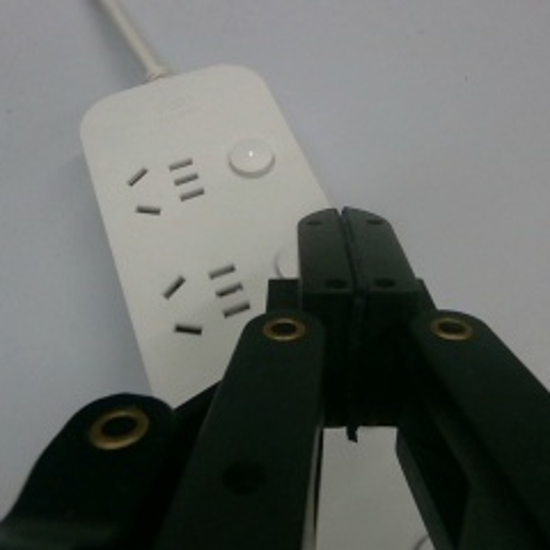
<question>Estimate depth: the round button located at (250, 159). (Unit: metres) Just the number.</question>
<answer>0.164</answer>
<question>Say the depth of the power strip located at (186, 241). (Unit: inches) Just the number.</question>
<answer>6.0</answer>
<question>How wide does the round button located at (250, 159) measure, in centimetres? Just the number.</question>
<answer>1.5</answer>
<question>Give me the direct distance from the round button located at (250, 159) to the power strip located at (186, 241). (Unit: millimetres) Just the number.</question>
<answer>36</answer>
